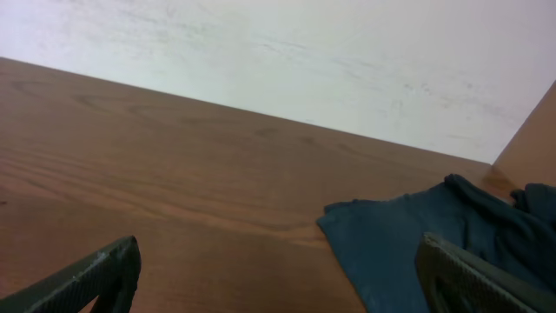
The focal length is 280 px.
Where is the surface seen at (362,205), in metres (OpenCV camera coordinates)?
(0.120, 0.069, 0.388)

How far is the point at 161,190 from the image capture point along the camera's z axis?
0.346 metres

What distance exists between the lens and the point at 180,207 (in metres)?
0.332

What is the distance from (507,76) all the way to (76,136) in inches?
30.62

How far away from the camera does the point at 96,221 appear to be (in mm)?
289

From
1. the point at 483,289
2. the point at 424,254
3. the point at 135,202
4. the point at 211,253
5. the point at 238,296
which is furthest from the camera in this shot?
the point at 135,202

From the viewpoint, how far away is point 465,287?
72 mm

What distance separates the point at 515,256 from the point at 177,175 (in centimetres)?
41.8

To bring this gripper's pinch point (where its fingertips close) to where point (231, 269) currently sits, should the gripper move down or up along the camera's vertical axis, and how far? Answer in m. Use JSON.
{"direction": "down", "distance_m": 0.078}

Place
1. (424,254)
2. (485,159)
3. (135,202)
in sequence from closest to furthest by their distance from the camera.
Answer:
1. (424,254)
2. (135,202)
3. (485,159)

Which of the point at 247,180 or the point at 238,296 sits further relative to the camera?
the point at 247,180

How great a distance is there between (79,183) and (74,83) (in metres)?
0.314

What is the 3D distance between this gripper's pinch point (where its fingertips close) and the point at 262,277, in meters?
0.204

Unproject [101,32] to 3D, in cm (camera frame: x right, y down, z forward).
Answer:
(-32.9, -23.1, 52.7)

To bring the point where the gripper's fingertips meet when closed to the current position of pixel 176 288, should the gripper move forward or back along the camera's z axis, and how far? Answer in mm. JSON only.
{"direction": "forward", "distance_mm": 156}

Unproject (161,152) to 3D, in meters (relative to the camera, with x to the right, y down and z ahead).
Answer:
(-0.167, -0.004, 0.411)

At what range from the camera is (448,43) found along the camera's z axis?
528 millimetres

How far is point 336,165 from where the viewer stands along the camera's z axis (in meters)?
0.494

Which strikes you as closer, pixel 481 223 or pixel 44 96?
pixel 481 223

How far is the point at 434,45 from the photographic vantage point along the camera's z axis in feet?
1.742

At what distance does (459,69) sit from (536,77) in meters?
0.160

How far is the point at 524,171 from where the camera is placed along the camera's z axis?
58.4cm

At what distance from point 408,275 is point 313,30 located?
1.392 feet

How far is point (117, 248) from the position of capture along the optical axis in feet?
0.273

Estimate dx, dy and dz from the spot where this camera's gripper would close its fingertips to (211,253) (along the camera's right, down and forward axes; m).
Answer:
(-0.065, 0.066, 0.194)

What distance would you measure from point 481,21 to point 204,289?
0.628 meters

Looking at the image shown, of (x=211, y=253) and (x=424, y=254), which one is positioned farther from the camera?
(x=211, y=253)
